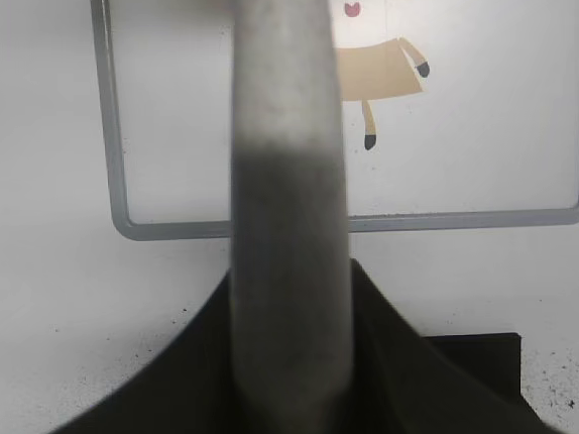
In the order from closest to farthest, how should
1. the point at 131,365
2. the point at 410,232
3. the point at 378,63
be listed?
1. the point at 378,63
2. the point at 410,232
3. the point at 131,365

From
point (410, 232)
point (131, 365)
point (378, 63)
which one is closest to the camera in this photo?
point (378, 63)

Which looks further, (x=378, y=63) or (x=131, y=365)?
(x=131, y=365)

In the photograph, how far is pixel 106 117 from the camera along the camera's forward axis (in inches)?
9.02

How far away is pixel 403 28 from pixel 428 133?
4.7cm

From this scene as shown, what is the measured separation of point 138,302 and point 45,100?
0.346 feet

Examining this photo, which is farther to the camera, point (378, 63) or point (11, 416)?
point (11, 416)

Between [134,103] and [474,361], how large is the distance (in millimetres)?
205

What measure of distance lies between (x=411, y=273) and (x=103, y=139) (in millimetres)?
160

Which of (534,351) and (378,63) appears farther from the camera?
(534,351)

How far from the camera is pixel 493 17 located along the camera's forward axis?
0.210 m

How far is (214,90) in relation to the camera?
0.222 meters

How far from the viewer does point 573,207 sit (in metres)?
0.225

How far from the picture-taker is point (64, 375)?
0.859ft

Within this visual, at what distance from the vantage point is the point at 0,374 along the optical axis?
0.865ft

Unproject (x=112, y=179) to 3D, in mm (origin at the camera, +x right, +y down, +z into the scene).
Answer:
(-83, -18, 234)

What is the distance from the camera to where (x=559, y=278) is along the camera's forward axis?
238 mm

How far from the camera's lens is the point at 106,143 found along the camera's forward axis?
23.1 centimetres

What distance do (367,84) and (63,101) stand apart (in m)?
0.141

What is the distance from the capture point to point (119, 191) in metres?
0.235

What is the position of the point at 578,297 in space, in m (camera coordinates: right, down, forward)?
(0.140, 0.039, 0.239)

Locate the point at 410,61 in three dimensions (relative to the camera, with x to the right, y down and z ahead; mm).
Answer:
(53, -69, 215)

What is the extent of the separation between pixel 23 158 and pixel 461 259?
0.705 feet
